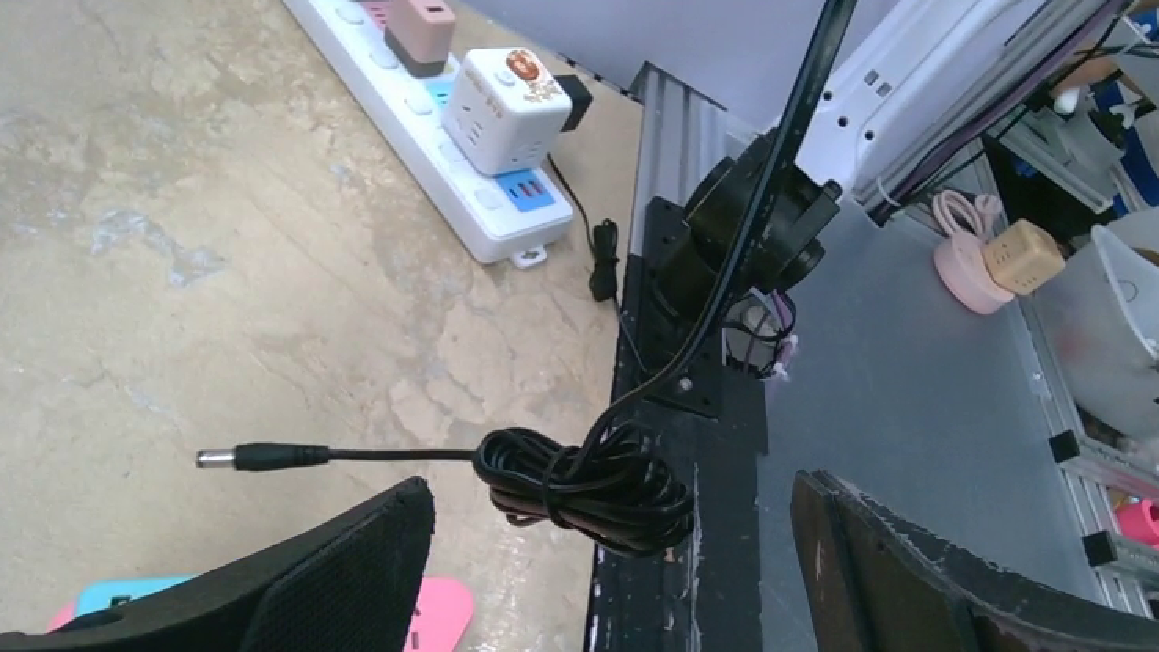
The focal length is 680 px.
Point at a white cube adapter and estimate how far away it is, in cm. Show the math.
Location: (506, 106)
Opposite edges: (460, 63), (545, 155)
Size in the image = √((545 - 460)² + (155 - 63)²) = 125 px
Real size ≈ 7.8 cm
Depth = focal length · real size / size in the image = 680 · 7.8 / 125 = 42.4 cm
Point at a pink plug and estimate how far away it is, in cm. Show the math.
Location: (418, 22)
Opposite edges: (385, 32), (453, 32)
Size in the image = 453 - 385 = 68 px
Real size ≈ 4.8 cm
Depth = focal length · real size / size in the image = 680 · 4.8 / 68 = 48.0 cm
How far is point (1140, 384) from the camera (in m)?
1.01
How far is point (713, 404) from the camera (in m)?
0.48
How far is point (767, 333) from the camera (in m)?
0.54
